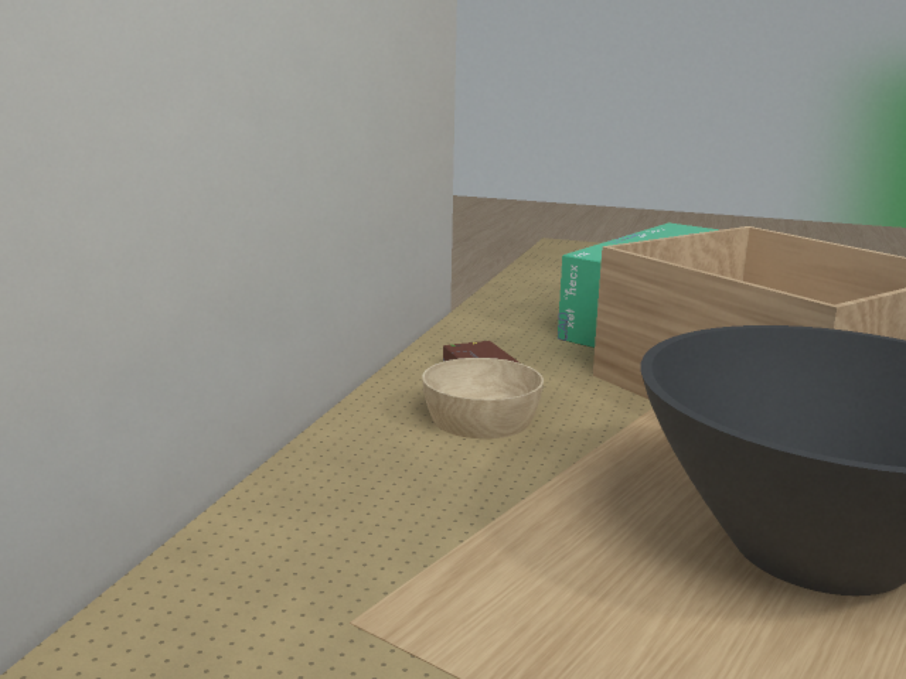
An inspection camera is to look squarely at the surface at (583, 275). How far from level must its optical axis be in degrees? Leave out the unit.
0

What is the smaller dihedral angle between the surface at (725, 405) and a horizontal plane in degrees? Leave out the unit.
58

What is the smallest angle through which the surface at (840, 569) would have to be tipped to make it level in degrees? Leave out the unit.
54

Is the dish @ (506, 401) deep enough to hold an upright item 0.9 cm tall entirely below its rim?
Yes

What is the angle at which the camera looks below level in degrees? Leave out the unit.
18

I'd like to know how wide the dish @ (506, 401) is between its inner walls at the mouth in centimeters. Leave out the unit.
6.9

